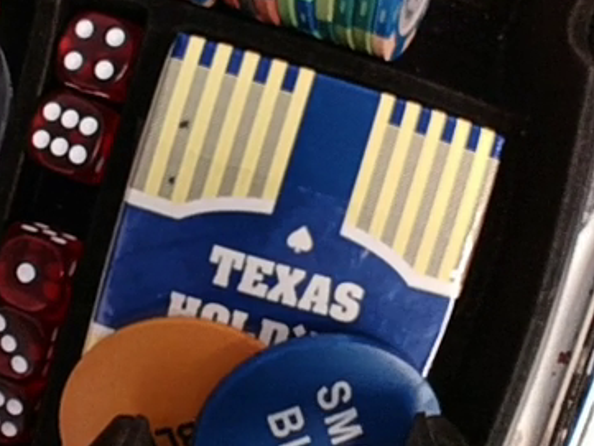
what is distance of the point at (413,445) to the camera
Reply in plain English.
3.8 in from the camera.

Which is farther away in this picture, the point at (440,79) or the point at (102,346)? Reply in plain English.
The point at (440,79) sits farther back.

Find the distance between the point at (247,346) and the camera. Reply in plain English.
It's 3.9 in away.

